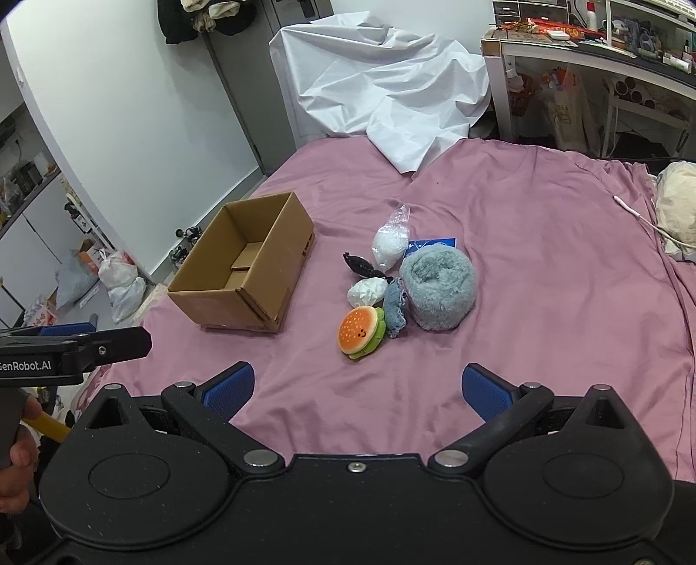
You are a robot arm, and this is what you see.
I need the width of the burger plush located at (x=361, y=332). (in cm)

That'd be about 4.8cm.

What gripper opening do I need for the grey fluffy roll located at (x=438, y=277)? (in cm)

That'd be about 7.4cm.

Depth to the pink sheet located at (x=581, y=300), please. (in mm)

That's 320mm.

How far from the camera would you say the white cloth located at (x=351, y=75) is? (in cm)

Roughly 78.4cm.

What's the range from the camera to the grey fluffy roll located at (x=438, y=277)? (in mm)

Depth: 327mm.

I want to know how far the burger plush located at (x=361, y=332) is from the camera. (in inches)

The depth is 13.5in.

